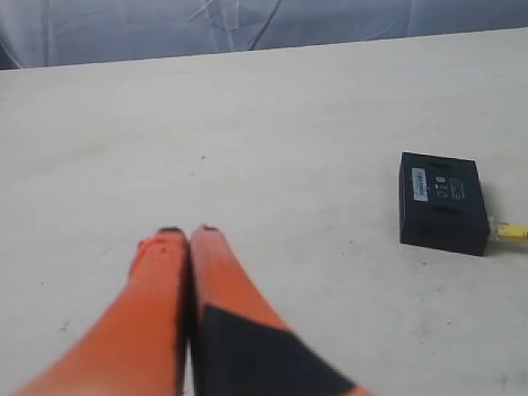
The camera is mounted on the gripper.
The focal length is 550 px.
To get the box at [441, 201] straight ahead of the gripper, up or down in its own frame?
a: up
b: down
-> b: down
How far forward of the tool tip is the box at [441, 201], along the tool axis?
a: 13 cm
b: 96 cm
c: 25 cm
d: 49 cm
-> c: 25 cm
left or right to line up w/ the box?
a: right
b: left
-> a: right
